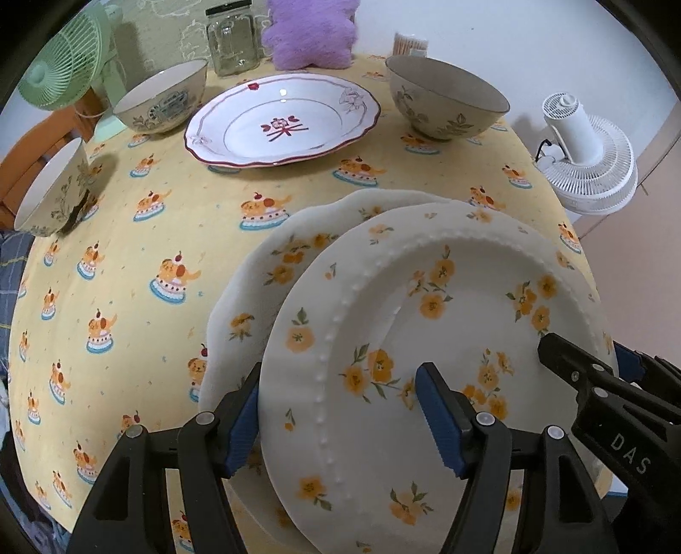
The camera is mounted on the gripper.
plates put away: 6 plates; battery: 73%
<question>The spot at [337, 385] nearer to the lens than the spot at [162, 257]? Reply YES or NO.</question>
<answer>YES</answer>
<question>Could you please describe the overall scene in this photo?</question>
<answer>A table with a yellow patterned cloth holds floral plates, a red-rimmed plate, several bowls and a glass jar. Black gripper fingers with blue pads reach in from the bottom and right, over the floral plates. A green fan and a white fan can be seen near the table's edges.</answer>
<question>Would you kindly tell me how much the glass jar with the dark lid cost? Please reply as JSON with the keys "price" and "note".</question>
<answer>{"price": null, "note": "The price of the jar can't be told from the photo."}</answer>
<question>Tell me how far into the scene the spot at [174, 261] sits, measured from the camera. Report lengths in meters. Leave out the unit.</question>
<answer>0.161</answer>
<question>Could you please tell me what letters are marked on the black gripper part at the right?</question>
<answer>The letters "DAS" are marked on it in a light colour.</answer>
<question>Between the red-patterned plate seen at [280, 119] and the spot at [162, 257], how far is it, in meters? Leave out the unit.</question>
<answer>0.175</answer>
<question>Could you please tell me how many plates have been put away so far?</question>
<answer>6 plates</answer>
